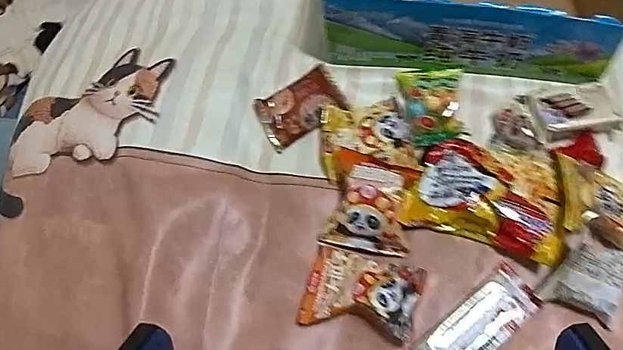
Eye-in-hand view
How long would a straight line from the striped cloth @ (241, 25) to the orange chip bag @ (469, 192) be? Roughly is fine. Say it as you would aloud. Three hundred twenty-seven millimetres.
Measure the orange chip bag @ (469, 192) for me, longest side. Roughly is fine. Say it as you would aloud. One hundred forty-four millimetres.
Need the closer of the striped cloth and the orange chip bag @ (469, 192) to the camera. The orange chip bag.
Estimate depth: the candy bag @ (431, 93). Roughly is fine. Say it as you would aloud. Four hundred eighty-four millimetres.
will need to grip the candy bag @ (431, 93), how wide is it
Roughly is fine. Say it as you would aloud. Fifty-seven millimetres.
